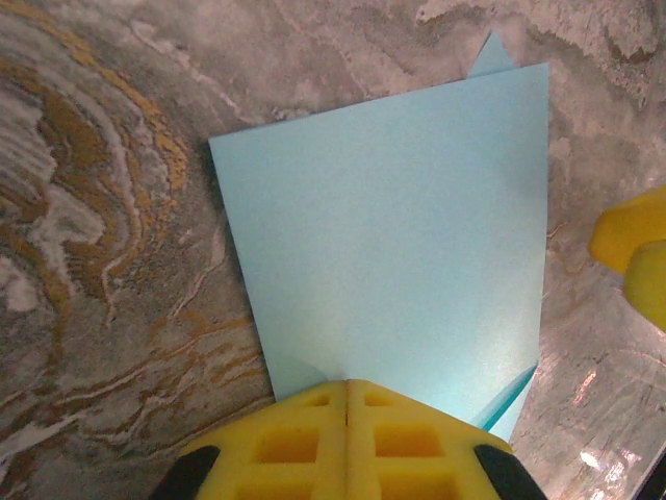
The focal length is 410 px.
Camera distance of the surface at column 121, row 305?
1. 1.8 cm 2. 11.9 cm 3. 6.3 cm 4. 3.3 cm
3.
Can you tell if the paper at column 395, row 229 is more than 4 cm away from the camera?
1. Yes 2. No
1.
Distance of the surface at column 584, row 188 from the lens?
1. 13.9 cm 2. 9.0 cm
1.
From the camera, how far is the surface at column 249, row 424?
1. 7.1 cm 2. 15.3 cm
1.
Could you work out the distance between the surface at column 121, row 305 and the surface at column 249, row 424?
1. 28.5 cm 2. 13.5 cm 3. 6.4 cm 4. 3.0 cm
4.
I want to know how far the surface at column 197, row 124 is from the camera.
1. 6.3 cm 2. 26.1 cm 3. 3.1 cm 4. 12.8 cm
1.
